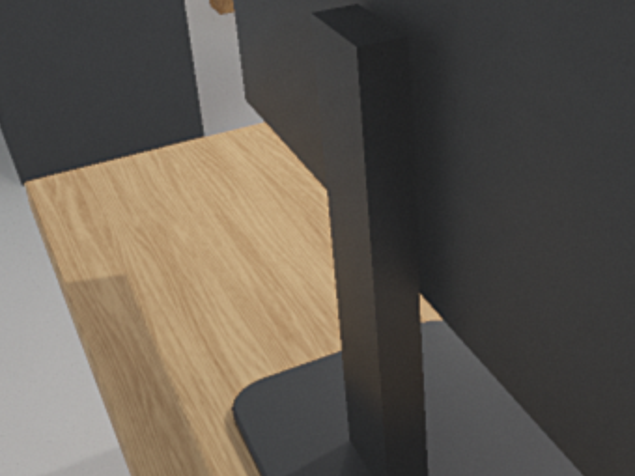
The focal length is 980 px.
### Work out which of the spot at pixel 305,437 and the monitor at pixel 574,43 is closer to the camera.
That's the monitor at pixel 574,43.

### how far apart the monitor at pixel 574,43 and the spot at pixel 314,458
About 14.0 in apart.

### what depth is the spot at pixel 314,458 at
Approximately 23.5 in.

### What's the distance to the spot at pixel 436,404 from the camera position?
Roughly 24.6 in from the viewpoint.

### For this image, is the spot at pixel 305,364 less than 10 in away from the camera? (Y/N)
N

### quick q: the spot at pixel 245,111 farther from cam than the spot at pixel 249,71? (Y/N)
Y

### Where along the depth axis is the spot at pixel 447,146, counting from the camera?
That's 16.7 in.

